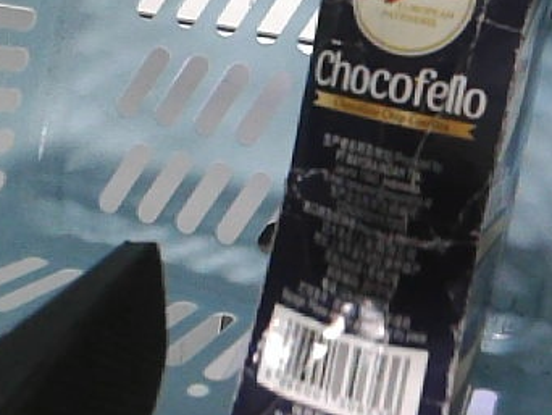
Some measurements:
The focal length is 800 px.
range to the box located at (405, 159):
14 cm
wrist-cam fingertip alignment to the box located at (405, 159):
right: 0 cm and up: 1 cm
